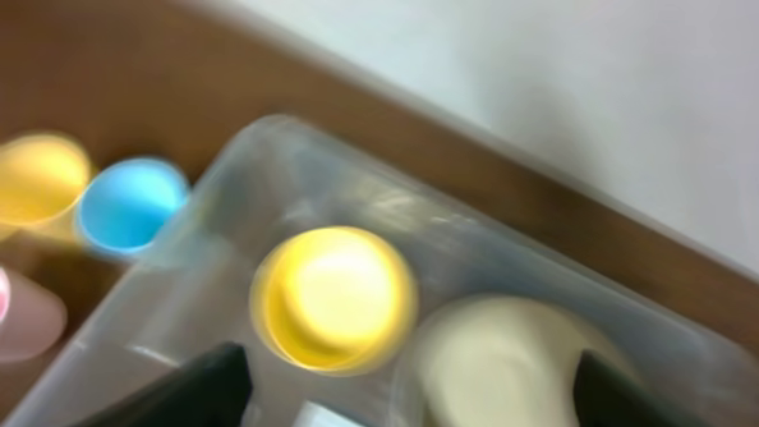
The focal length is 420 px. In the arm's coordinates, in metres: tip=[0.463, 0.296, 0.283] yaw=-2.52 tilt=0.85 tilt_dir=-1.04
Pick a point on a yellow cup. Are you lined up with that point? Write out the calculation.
Yellow cup: pixel (334, 298)
Going straight down, the gripper lands at: (370, 403)
Error right in the image: about -0.036 m
Error up in the image: about 0.084 m
Image right, in the arm's axes = (cos(yaw), sin(yaw)) = (cos(-2.52), sin(-2.52)) = (-0.813, -0.582)
Image up, in the arm's axes = (-sin(yaw), cos(yaw)) = (0.582, -0.813)
Move = error right * image right + error up * image up = -0.036 * (-0.813, -0.582) + 0.084 * (0.582, -0.813) = (0.078, -0.047) m
Target = tip + move = (0.463, 0.296) + (0.078, -0.047) = (0.541, 0.249) m
Length of the move = sqrt(0.078^2 + (-0.047)^2) = 0.091 m
Lined up (within 0.02 m)? 0.091 >= 0.02, so no
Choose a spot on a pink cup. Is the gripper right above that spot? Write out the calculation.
Pink cup: pixel (32, 308)
Going straight down, the gripper lands at: (370, 403)
Error right in the image: about -0.259 m
Error up in the image: about 0.061 m
Image right, in the arm's axes = (cos(yaw), sin(yaw)) = (cos(-2.52), sin(-2.52)) = (-0.813, -0.582)
Image up, in the arm's axes = (-sin(yaw), cos(yaw)) = (0.582, -0.813)
Move = error right * image right + error up * image up = -0.259 * (-0.813, -0.582) + 0.061 * (0.582, -0.813) = (0.246, 0.101) m
Target = tip + move = (0.463, 0.296) + (0.246, 0.101) = (0.709, 0.397) m
Length of the move = sqrt(0.246^2 + 0.101^2) = 0.266 m
Lined up (within 0.02 m)? 0.266 >= 0.02, so no
